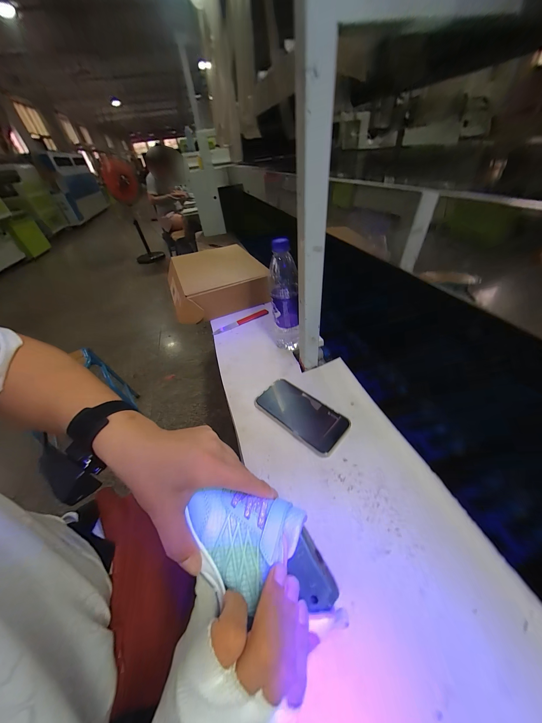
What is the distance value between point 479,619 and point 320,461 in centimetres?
20.4

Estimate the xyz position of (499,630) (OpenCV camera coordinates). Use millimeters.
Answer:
(216, 254, 217)

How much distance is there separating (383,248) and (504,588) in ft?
1.669

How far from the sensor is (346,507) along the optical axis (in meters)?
0.302

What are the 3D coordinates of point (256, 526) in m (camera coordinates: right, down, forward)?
(-0.015, 0.163, 0.226)

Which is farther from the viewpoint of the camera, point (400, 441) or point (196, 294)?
point (196, 294)

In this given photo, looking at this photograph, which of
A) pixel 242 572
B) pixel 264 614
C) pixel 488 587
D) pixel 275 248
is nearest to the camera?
pixel 264 614

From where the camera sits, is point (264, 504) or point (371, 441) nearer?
point (264, 504)

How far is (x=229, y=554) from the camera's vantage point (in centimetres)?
21.5

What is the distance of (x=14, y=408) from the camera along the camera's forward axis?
0.860ft

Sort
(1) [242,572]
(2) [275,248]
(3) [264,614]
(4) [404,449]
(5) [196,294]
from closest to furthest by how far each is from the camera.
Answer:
1. (3) [264,614]
2. (1) [242,572]
3. (4) [404,449]
4. (2) [275,248]
5. (5) [196,294]

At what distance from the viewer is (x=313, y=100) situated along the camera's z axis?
0.747 feet

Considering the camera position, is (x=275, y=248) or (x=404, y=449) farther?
(x=275, y=248)

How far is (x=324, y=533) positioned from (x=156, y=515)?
0.199m

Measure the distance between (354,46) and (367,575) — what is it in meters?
0.572

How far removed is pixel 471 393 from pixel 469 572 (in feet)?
1.234

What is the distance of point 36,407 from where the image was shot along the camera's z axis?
0.872 ft

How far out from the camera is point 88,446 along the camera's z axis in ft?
0.821

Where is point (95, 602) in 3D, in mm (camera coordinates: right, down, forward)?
(-197, 270, 258)

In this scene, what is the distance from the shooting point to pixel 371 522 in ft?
0.942

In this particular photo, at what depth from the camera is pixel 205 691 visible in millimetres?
155

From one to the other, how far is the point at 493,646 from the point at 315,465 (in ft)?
0.721

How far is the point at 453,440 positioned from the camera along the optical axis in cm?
42.7
